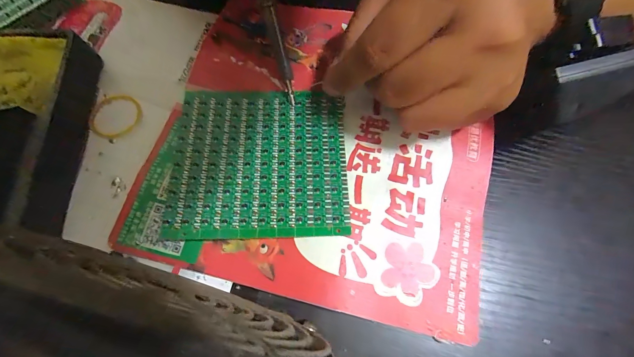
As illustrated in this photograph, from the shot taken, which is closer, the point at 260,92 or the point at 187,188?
the point at 187,188

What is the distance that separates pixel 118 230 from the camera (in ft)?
0.530

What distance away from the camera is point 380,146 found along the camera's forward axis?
0.183 metres

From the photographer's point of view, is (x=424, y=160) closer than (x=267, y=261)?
No

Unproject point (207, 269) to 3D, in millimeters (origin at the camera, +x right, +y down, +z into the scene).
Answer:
(-58, 48, 159)

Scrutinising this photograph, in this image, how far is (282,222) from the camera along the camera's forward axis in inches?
6.38

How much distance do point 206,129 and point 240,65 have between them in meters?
0.052

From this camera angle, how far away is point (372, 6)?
0.158 m

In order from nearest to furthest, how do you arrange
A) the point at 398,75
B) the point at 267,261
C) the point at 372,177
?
1. the point at 398,75
2. the point at 267,261
3. the point at 372,177

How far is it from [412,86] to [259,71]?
0.350 ft

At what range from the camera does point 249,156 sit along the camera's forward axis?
0.582 ft

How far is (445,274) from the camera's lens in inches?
6.40

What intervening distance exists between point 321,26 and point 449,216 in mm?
158

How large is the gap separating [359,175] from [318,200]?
31 mm

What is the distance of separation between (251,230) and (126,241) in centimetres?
6.7

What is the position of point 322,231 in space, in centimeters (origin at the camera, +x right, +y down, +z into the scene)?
(0.3, 2.9, 16.1)

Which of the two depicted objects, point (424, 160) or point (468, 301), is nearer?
point (468, 301)

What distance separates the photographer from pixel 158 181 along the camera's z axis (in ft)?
0.559

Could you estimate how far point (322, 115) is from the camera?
0.617 feet

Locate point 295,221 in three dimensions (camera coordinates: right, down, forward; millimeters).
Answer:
(-12, 24, 163)

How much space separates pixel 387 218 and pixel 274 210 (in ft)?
0.210

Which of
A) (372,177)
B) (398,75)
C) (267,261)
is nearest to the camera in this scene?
(398,75)

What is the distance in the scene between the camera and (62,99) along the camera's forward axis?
17.9cm
